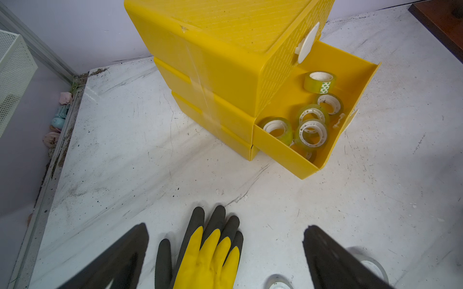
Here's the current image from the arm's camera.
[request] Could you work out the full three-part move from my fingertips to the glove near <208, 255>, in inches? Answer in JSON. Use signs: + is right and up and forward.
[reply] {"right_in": -1.2, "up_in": -6.8, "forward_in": 3.5}
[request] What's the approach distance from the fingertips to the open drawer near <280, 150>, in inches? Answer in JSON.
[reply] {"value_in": 4.8}
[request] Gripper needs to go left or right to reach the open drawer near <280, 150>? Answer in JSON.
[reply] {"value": "right"}
